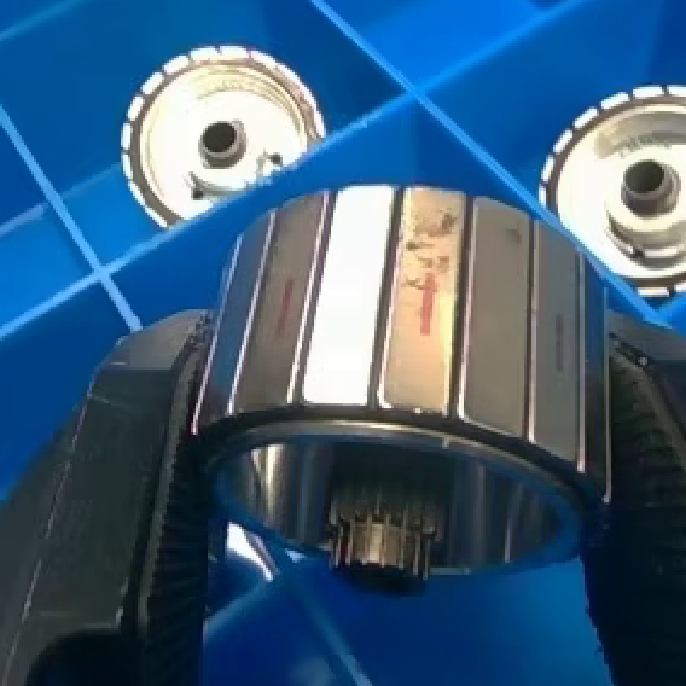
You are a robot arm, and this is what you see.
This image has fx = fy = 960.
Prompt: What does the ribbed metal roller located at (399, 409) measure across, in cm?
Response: Probably around 3.3 centimeters.

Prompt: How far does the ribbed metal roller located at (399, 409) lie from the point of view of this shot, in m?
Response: The depth is 0.070 meters.

